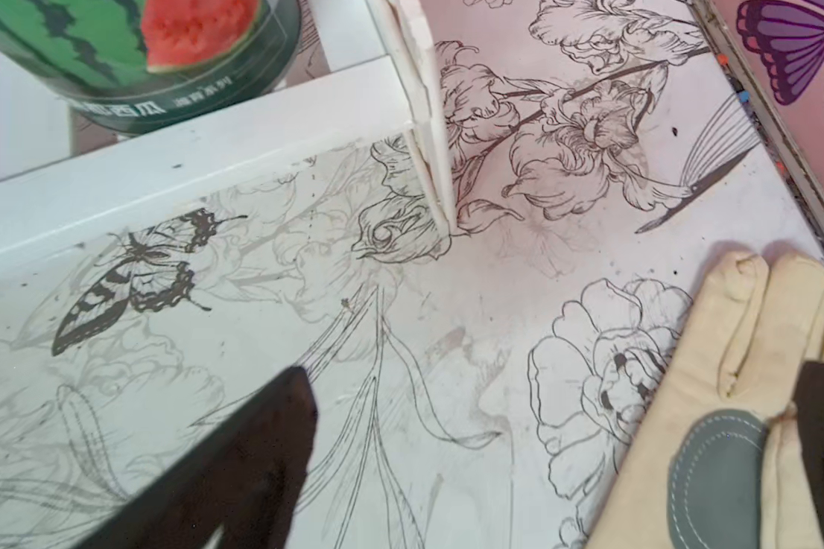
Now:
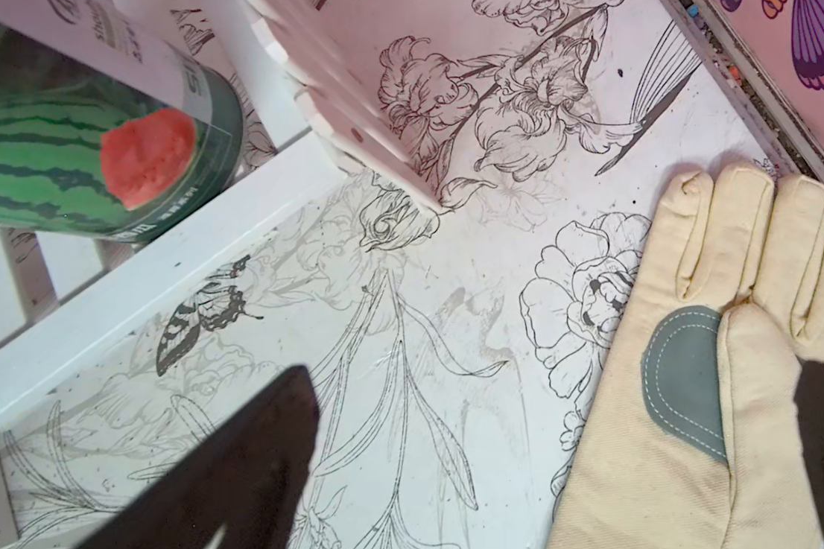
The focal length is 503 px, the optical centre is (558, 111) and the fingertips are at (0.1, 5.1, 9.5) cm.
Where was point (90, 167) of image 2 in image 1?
out of view
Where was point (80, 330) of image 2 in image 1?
[18, 217]
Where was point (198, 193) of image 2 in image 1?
[230, 88]
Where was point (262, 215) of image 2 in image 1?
[302, 134]
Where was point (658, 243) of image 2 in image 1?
[702, 325]
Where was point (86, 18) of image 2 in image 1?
out of view
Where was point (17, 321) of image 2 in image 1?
out of view
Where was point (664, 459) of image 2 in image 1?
out of view
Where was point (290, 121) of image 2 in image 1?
[357, 45]
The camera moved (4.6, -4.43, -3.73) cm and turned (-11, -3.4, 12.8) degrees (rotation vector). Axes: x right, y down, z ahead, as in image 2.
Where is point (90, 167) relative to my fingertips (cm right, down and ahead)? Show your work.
Match in image 1: out of view, so can't triangulate
Estimated depth ≈ 15.0 cm
Right of the camera = (x - centre x) · depth / focal length = (90 - 558) · 15.0 / 503 = -14.0 cm
Down from the camera = (y - centre y) · depth / focal length = (167 - 111) · 15.0 / 503 = 1.7 cm
From the fingertips = (right, down, depth) - fingertips = (-14.0, 1.7, 15.0) - (0.1, 5.1, 9.5) = (-14.1, -3.4, 5.5) cm
Between the fingers? no
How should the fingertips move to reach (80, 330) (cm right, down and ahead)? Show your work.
Match in image 1: (18, 217)
Lens distortion: small, but non-square pixels can throw off triangulation
Estimated depth ≈ 18.1 cm
Right of the camera ≈ -17.3 cm
Down from the camera ≈ 7.4 cm
From the fingertips = (right, down, depth) - fingertips = (-17.3, 7.4, 18.1) - (0.1, 5.1, 9.5) = (-17.4, 2.3, 8.6) cm
Between the fingers? no
